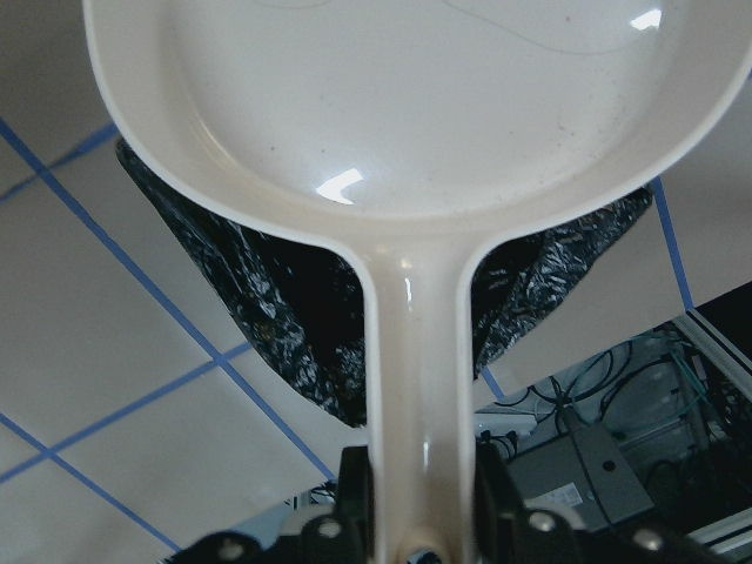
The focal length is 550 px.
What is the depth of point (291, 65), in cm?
21.4
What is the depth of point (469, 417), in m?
0.147
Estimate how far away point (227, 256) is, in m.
0.329
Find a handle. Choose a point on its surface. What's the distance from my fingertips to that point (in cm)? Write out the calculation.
Where the fingertips would meet: at (418, 478), depth ≈ 16.0 cm
Handle: at (418, 335), depth ≈ 15.6 cm
Forward = object depth - fingertip depth = 15.6 - 16.0 = -0.4 cm
Right of the fingertips ≈ 0.0 cm
Down from the fingertips ≈ -4.2 cm
Straight-line distance = sqrt(forward^2 + right^2 + down^2) = sqrt((-0.4)^2 + 0.0^2 + (-4.2)^2) = 4.2 cm
